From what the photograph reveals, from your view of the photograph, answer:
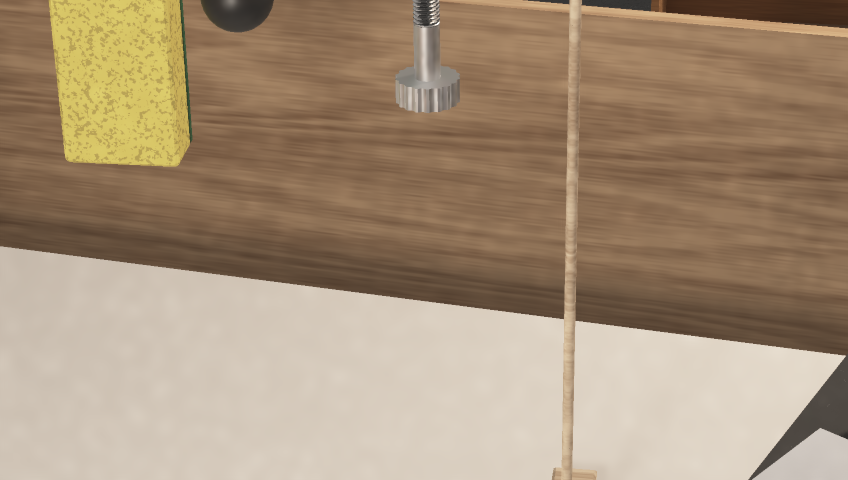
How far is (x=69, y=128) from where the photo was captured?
1.197 meters

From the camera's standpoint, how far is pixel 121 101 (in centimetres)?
118.4

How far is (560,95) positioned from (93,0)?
2.124ft

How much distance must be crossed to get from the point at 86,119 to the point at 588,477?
1.390 feet

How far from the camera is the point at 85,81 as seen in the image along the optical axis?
1180mm

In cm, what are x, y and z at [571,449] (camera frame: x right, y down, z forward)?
(9.4, 13.4, 125.1)

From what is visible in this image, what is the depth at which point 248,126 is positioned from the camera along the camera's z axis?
1.827 m

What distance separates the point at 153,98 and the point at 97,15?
60 millimetres

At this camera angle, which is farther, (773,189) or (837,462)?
(773,189)

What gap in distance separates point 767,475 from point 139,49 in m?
0.471

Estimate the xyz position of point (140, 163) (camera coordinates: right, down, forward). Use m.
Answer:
(-0.174, -0.047, 1.202)

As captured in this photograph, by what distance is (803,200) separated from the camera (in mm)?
1700

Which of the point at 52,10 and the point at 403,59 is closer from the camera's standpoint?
the point at 52,10

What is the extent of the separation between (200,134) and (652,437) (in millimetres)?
624

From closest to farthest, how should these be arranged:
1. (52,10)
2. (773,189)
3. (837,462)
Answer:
1. (52,10)
2. (837,462)
3. (773,189)

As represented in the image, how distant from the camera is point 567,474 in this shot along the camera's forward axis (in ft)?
4.130

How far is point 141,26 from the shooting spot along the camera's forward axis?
1.159 metres

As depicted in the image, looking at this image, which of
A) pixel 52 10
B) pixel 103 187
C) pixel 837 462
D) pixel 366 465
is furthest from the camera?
pixel 103 187

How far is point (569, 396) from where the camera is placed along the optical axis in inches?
48.49

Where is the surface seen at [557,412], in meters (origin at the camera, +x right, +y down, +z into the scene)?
(0.098, 0.127, 1.440)

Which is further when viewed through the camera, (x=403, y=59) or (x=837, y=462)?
(x=403, y=59)

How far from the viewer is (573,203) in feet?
3.835

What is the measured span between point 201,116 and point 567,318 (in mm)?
716
